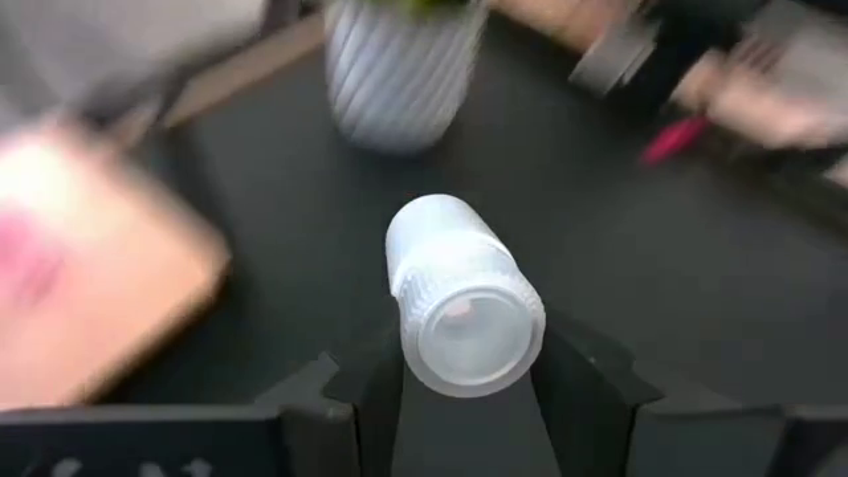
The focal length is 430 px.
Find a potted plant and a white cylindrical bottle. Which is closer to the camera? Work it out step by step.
Potted plant: pixel (402, 41), depth ≈ 32.8 cm
White cylindrical bottle: pixel (469, 302), depth ≈ 8.6 cm
Compare the depths: 8.6 < 32.8
Closer: white cylindrical bottle
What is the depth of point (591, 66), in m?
0.514
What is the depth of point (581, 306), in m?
0.360
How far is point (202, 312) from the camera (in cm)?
31.0
